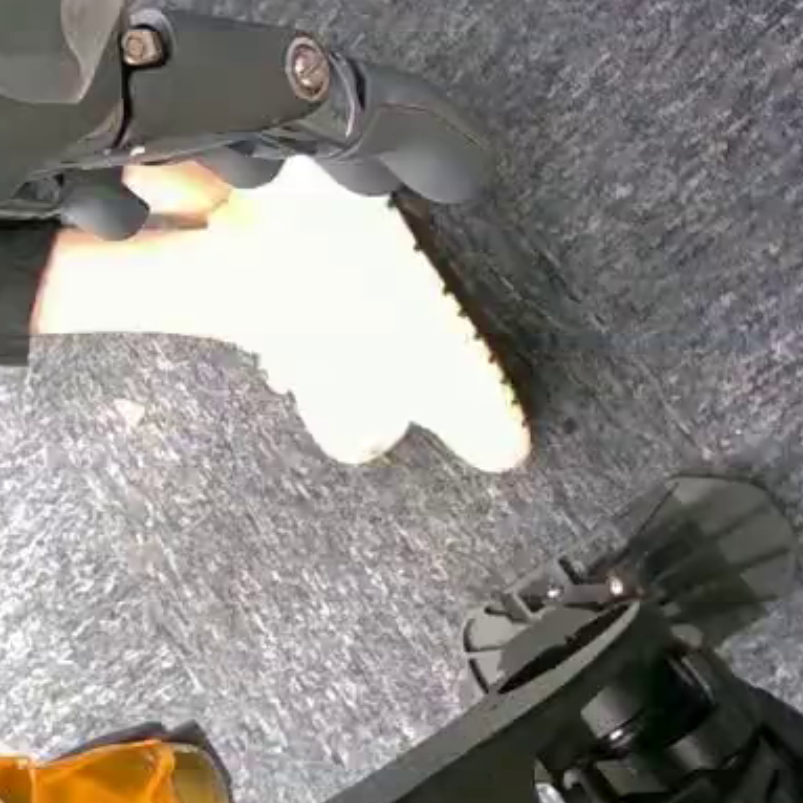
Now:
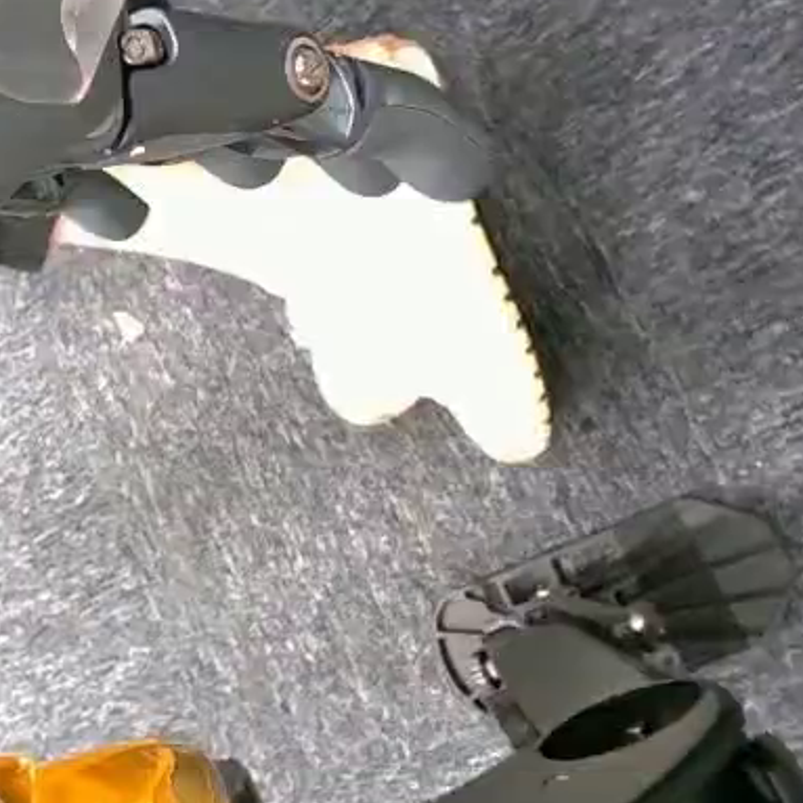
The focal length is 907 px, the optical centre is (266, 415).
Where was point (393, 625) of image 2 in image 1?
[424, 656]
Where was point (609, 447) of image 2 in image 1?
[594, 443]
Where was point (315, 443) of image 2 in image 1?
[320, 490]
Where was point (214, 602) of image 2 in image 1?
[252, 664]
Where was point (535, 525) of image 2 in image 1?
[540, 531]
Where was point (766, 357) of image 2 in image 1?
[722, 329]
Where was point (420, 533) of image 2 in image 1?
[433, 560]
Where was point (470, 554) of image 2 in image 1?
[485, 571]
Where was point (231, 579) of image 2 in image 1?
[264, 639]
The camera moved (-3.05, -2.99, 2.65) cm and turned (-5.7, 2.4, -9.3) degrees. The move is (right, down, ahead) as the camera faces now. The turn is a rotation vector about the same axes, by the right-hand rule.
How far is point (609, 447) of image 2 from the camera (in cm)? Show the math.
In image 1: (594, 443)
Lens distortion: small
Corrected for the turn = (594, 443) rotated by (5.7, -2.4, 9.3) degrees = (550, 402)
Shift in x = 550 − 609 = -59 px
Pixels from centre = 550 − 266 = 284 px
Depth = (focal length × move right − pixels from centre × move ahead) ÷ shift = (907 × (-3.05) − 284 × 2.65) ÷ (-59) = (-2766.35 − 752.6) ÷ (-59) = -3518.95 ÷ (-59) = 59.6 cm
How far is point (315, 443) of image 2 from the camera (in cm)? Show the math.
In image 1: (320, 490)
Lens distortion: small
Corrected for the turn = (320, 490) rotated by (5.7, -2.4, 9.3) degrees = (276, 405)
Shift in x = 276 − 315 = -39 px
Pixels from centre = 276 − 266 = 10 px
Depth = (focal length × move right − pixels from centre × move ahead) ÷ shift = (907 × (-3.05) − 10 × 2.65) ÷ (-39) = (-2766.35 − 26.5) ÷ (-39) = -2792.85 ÷ (-39) = 71.6 cm
